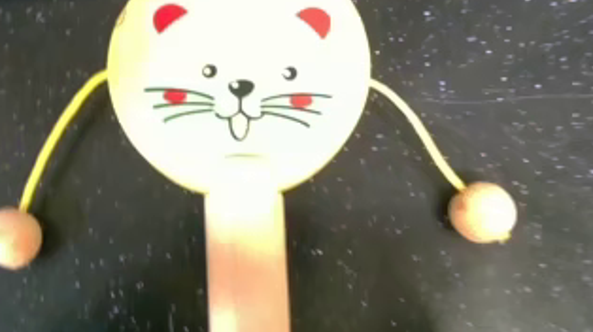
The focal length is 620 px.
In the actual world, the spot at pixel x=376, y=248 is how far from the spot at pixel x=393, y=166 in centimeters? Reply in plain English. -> The Euclidean distance from the spot at pixel x=376, y=248 to the spot at pixel x=393, y=166 measures 1.9 centimetres.
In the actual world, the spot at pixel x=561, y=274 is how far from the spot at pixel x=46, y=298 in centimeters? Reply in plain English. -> The Euclidean distance from the spot at pixel x=561, y=274 to the spot at pixel x=46, y=298 measures 11.7 centimetres.
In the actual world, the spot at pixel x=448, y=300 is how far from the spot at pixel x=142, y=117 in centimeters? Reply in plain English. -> The Euclidean distance from the spot at pixel x=448, y=300 to the spot at pixel x=142, y=117 measures 7.9 centimetres.
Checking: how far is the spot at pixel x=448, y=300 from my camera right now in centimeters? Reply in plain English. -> The camera depth at the spot at pixel x=448, y=300 is 14.1 centimetres.
